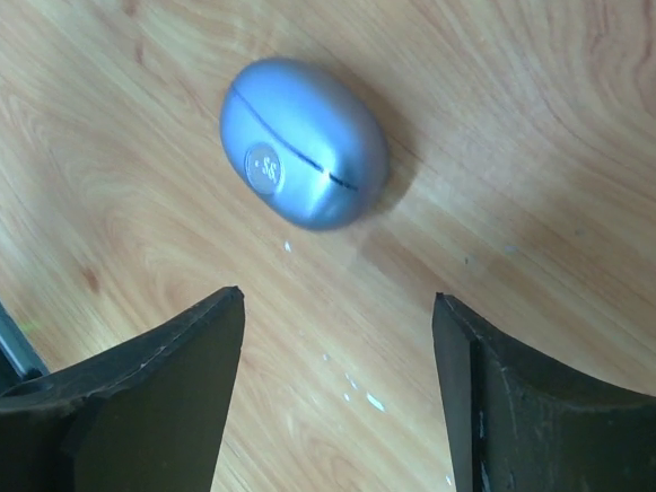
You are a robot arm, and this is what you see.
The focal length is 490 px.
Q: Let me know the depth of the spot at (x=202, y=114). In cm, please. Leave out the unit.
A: 21.0
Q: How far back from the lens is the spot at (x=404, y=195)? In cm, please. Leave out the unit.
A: 16.1
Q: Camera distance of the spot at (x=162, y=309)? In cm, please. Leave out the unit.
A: 26.2
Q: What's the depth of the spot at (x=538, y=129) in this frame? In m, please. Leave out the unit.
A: 0.131
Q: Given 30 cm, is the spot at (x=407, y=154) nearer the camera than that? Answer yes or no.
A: yes
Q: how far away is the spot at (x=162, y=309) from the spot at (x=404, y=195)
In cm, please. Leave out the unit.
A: 16.0
